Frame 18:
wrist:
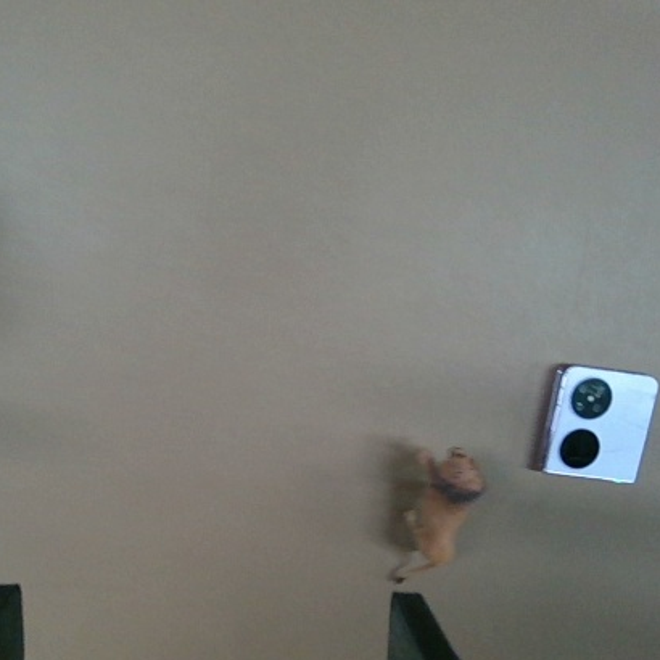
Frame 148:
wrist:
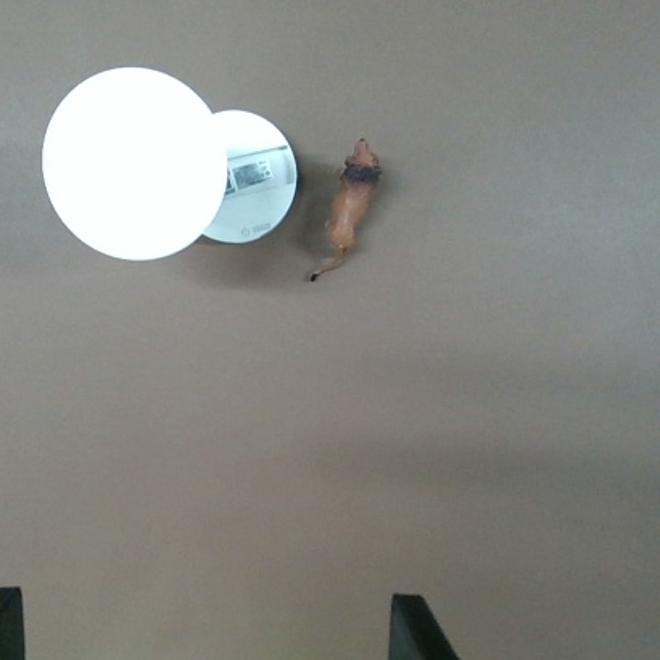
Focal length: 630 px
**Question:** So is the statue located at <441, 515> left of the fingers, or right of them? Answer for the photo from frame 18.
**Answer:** right

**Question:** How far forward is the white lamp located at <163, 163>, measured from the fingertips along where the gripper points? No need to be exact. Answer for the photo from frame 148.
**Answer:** 0.25 meters

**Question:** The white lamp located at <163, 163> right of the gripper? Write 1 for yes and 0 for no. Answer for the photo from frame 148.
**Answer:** 0

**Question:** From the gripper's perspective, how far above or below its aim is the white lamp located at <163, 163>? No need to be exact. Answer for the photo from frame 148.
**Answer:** 0.19 meters up

